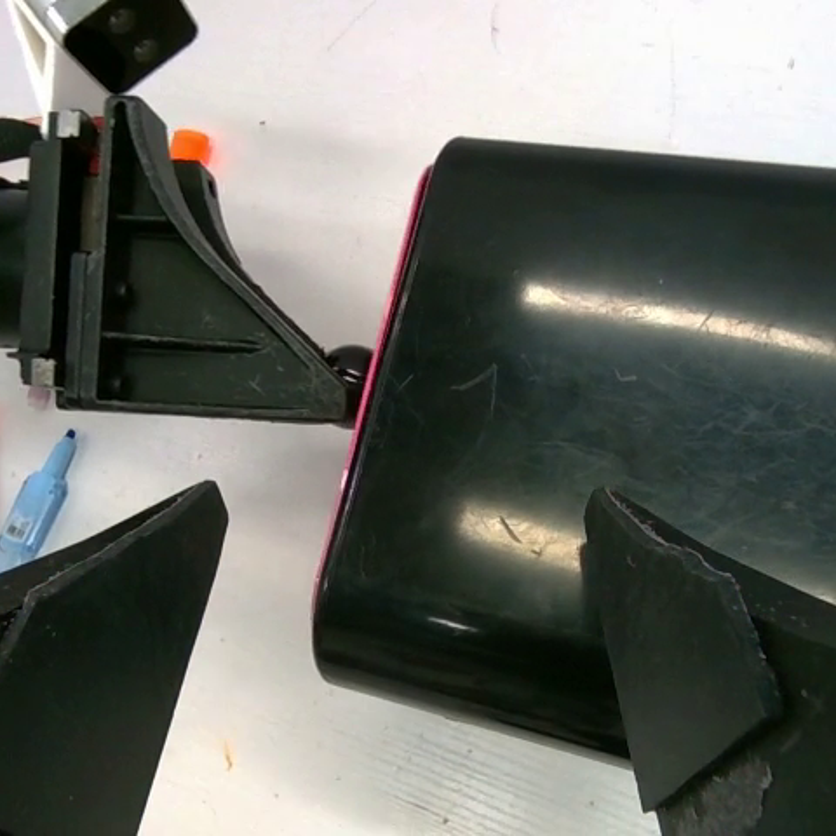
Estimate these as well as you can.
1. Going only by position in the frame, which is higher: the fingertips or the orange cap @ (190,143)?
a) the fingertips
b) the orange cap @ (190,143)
b
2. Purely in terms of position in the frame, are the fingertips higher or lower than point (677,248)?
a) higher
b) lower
b
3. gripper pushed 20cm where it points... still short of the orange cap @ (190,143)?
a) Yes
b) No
a
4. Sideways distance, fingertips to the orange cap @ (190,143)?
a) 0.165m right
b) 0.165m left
b
